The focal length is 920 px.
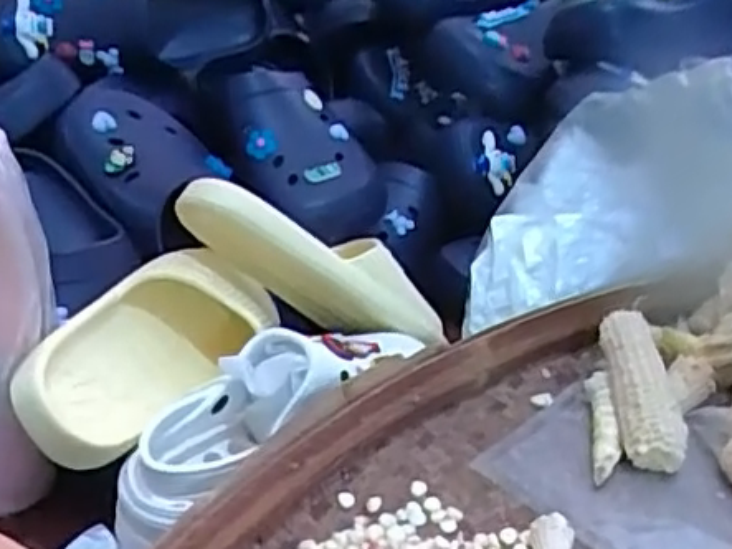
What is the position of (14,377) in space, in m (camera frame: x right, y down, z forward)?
(-0.197, 0.058, 0.515)

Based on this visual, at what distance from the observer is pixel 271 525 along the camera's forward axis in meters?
0.525

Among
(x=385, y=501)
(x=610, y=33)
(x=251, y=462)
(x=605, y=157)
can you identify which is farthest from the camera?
(x=610, y=33)

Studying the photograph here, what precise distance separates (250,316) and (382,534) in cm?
18.3

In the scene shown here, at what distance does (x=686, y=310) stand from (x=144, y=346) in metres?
0.413

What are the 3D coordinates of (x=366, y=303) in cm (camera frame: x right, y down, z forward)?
(0.0, 2.2, 69.3)

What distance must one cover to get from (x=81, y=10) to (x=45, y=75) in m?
0.084

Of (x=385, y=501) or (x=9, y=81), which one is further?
(x=9, y=81)

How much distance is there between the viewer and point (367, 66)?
1.110 metres

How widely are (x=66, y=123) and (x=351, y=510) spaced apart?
0.426 meters

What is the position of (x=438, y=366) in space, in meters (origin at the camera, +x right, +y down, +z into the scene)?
(0.048, 0.060, 0.608)

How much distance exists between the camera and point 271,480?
505mm

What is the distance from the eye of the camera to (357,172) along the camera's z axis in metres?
0.809

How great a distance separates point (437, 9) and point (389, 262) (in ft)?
1.421

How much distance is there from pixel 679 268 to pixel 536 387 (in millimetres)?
151

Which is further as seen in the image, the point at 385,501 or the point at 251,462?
the point at 385,501

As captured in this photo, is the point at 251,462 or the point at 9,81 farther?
the point at 9,81

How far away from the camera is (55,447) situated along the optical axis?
52.3 cm

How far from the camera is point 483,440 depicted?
24.35 inches

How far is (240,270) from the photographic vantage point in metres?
0.686

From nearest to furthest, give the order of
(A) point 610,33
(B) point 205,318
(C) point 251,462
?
1. (C) point 251,462
2. (B) point 205,318
3. (A) point 610,33

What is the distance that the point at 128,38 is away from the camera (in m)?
0.924

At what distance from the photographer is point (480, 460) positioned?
0.595 m
